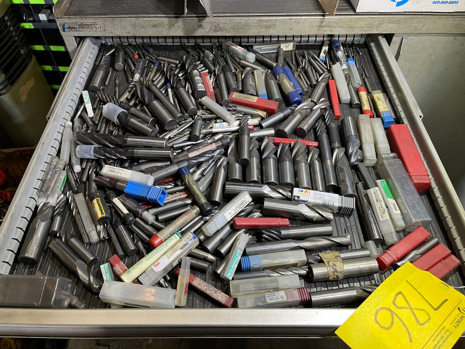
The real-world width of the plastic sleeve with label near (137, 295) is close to 30 mm.
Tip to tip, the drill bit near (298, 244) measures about 154 mm.
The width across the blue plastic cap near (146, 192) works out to 24 mm.
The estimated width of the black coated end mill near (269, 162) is 25 mm.
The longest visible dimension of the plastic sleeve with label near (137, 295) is 99 mm.
